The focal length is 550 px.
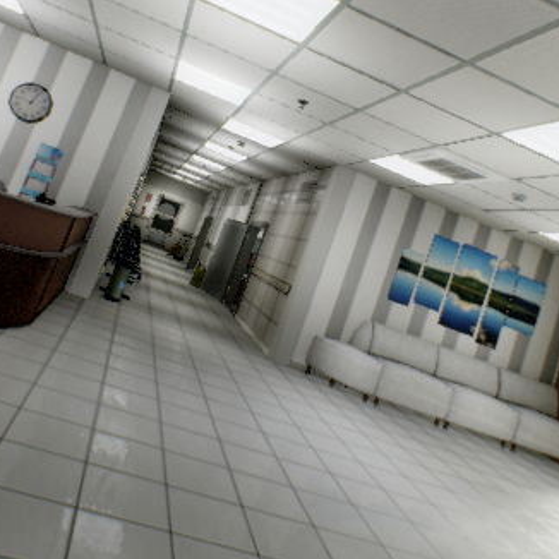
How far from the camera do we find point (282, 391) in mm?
7170

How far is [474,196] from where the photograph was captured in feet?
25.4

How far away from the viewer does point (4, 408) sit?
12.1ft

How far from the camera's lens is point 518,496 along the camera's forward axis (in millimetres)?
6703

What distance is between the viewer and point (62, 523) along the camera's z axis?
282 cm

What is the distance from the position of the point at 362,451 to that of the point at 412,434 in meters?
1.92

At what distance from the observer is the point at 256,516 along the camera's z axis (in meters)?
3.69

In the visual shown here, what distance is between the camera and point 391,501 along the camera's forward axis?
4916mm

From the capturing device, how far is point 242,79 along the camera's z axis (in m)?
6.00

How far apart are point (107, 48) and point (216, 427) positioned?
488cm

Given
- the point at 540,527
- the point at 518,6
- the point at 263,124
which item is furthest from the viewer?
the point at 263,124

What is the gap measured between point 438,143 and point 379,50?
2087 mm

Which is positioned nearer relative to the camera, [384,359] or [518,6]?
[518,6]

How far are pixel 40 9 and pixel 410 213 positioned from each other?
6.36m

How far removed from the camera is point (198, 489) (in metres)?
3.72

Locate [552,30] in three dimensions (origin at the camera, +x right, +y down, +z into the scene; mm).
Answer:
(1579, -1445, 3001)

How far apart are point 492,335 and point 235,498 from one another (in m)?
7.23

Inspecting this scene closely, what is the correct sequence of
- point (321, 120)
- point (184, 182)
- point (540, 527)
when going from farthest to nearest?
point (184, 182)
point (321, 120)
point (540, 527)

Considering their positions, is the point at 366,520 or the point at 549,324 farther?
the point at 549,324

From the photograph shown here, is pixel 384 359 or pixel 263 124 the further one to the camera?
pixel 384 359

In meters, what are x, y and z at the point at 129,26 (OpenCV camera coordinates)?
(-1.63, -2.74, 5.49)

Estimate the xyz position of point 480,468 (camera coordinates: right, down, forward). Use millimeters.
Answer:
(2424, 2194, 7291)

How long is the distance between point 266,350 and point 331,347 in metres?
1.22
